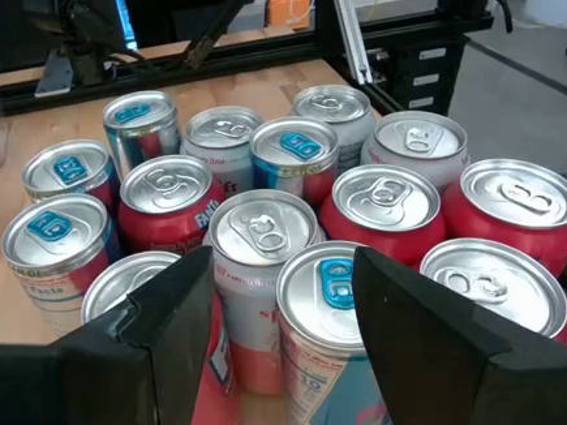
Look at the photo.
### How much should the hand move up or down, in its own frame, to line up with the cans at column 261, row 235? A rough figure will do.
The gripper should go 3 cm down.

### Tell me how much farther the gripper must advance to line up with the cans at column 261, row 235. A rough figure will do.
9 cm or so.

